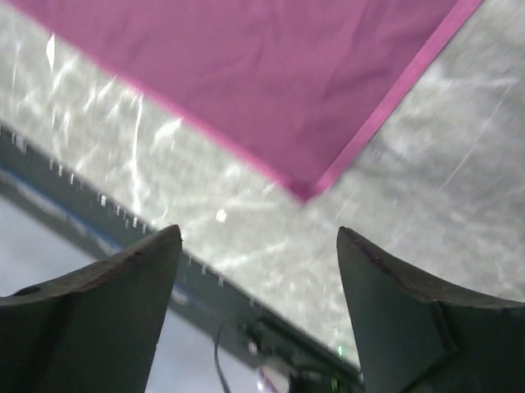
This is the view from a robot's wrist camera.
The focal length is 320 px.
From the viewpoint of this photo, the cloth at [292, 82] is 0.185 m away.
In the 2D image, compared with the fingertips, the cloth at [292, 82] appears higher.
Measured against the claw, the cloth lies right.
